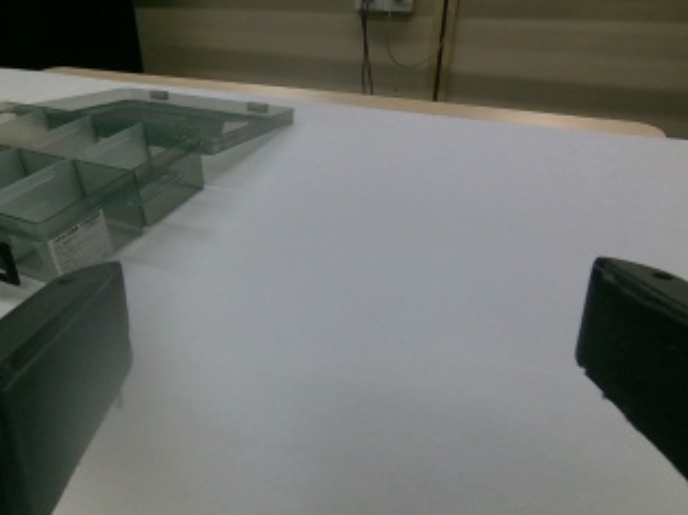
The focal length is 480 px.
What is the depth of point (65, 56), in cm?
120.3
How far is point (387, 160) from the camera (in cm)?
36.4
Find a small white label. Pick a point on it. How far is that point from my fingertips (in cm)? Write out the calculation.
Where the fingertips would meet: at (347, 276), depth ~ 11.2 cm
Small white label: at (81, 247), depth ~ 24.4 cm
Ahead = object depth - fingertip depth = 24.4 - 11.2 = 13.2 cm
Right of the fingertips ~ -12.5 cm
Down from the fingertips ~ -0.7 cm
Distance = sqrt(ahead**2 + right**2 + down**2) = sqrt(13.2**2 + (-12.5)**2 + (-0.7)**2) = 18.2 cm
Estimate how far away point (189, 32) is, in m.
1.649
